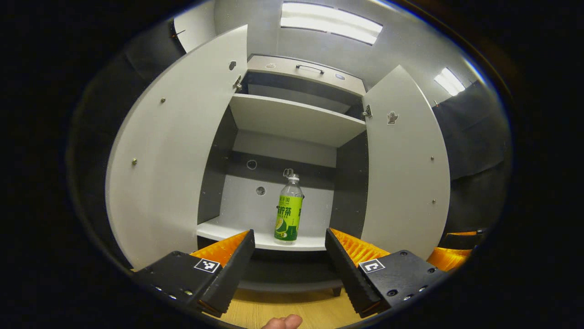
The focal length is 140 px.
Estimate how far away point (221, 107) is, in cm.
31.1
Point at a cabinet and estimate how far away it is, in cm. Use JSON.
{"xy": [296, 119], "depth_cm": 47.7}
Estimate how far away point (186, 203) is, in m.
0.221
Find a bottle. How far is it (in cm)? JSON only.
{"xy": [289, 209], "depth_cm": 33.2}
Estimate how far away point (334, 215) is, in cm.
55.5
